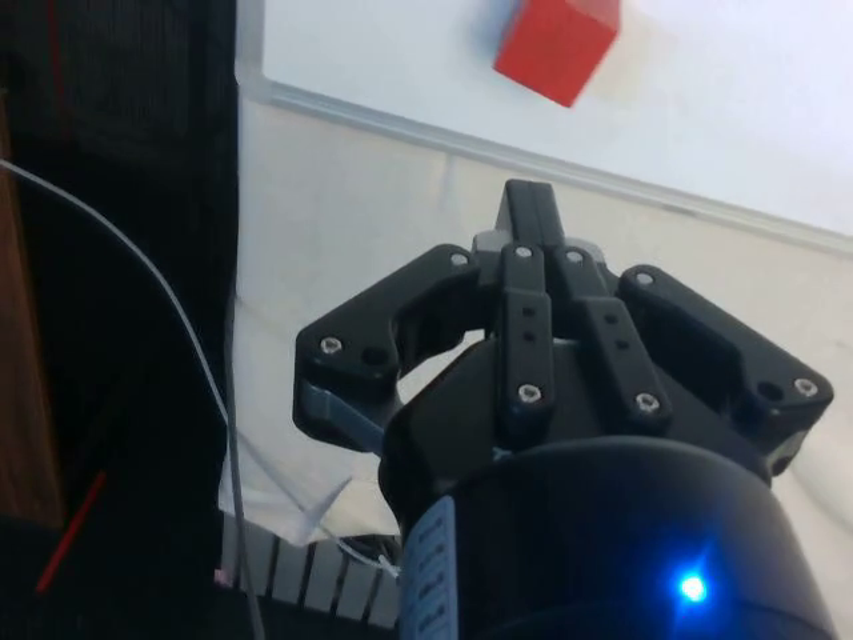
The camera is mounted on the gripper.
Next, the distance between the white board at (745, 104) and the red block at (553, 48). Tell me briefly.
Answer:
Approximately 13.5 centimetres.
